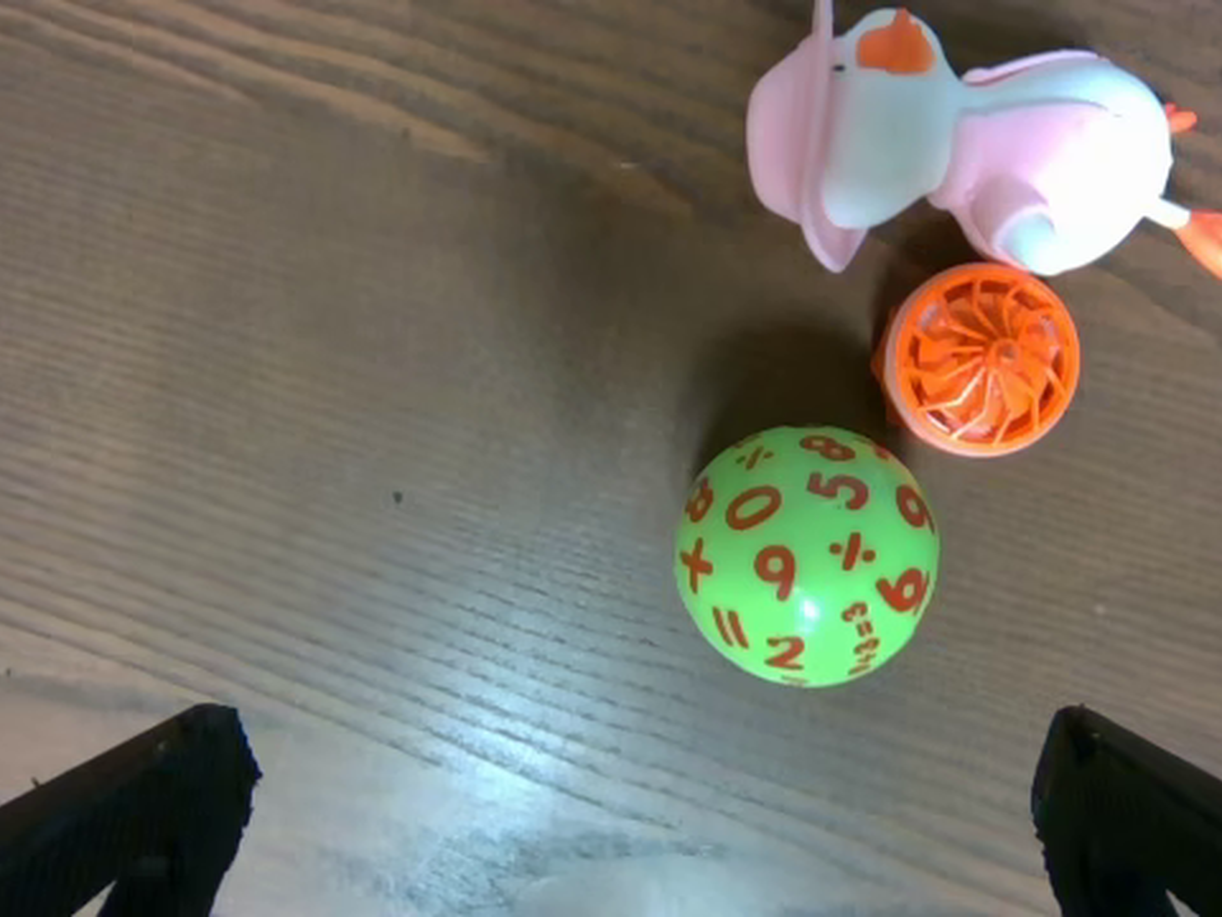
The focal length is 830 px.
What's the grasp width for the orange ribbed ball at x=978, y=357?
(1) 5.2 centimetres
(2) 9.1 centimetres
=> (1) 5.2 centimetres
What's the depth of the pink-white duck toy in this frame?
(1) 20.2 centimetres
(2) 60.0 centimetres
(3) 34.8 centimetres
=> (1) 20.2 centimetres
Pick the farther one: the green number ball at x=808, y=559 or the orange ribbed ball at x=978, y=357.
(1) the orange ribbed ball
(2) the green number ball
=> (1) the orange ribbed ball
